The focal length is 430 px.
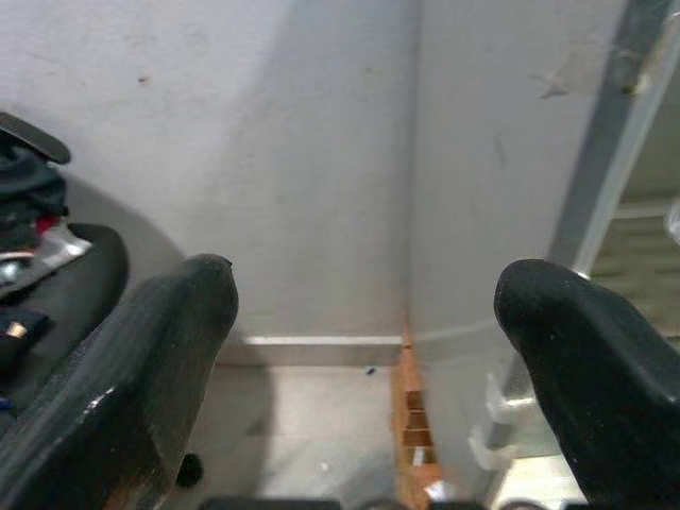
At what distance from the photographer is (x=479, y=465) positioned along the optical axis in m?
0.41

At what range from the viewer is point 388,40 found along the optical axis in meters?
0.59

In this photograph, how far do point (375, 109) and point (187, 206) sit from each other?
1.212ft

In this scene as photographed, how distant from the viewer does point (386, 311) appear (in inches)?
35.25

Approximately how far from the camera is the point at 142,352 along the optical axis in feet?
0.20

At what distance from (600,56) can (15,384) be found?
1.952 feet

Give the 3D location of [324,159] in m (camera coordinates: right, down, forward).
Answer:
(-0.029, -0.154, 0.705)

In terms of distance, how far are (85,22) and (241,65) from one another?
0.22m

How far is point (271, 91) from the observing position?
643mm

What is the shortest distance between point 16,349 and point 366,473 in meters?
0.62

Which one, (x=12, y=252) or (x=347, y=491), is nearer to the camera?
(x=12, y=252)

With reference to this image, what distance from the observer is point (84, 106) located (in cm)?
66.1

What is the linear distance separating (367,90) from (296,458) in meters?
0.69

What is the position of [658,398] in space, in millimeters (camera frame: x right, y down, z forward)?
(43, 20, 57)

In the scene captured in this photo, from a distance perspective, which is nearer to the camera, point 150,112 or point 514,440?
point 514,440

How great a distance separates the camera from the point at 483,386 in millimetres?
379

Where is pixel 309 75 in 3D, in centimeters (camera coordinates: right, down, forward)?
(-4.7, -26.0, 62.6)

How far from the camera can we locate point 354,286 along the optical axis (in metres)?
0.86

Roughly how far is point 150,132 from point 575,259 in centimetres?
65.1

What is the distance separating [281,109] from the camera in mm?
659

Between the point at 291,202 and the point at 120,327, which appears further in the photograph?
the point at 291,202

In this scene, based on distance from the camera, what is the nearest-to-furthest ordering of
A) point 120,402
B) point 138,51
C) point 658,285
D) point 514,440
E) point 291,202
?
point 120,402 < point 514,440 < point 658,285 < point 138,51 < point 291,202

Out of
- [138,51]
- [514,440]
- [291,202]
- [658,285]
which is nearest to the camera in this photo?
[514,440]
